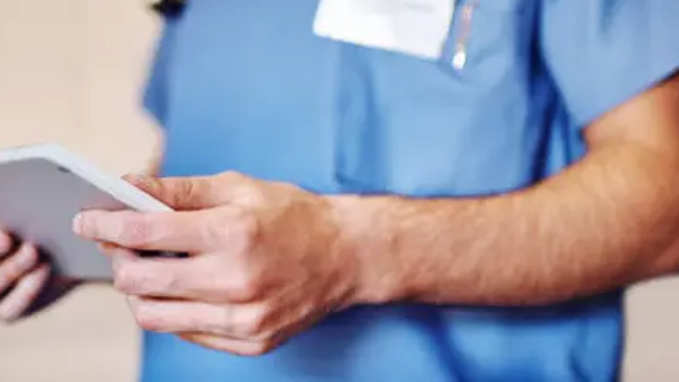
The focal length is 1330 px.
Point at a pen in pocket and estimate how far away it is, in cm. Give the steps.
Position in the image: (463, 36)
Edge pixels: (457, 69), (469, 3)
Apparent size = √((469 − 457)² + (69 − 3)²) = 67 px
Physical size ≈ 4.2 cm
Distance from the camera = focal length × physical size / apparent size = 1330 × 4.2 / 67 = 83.4 cm
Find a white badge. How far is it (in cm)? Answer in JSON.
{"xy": [386, 7], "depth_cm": 86.8}
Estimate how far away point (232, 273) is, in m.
0.71
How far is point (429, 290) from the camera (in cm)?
77.3
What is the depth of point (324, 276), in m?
0.74
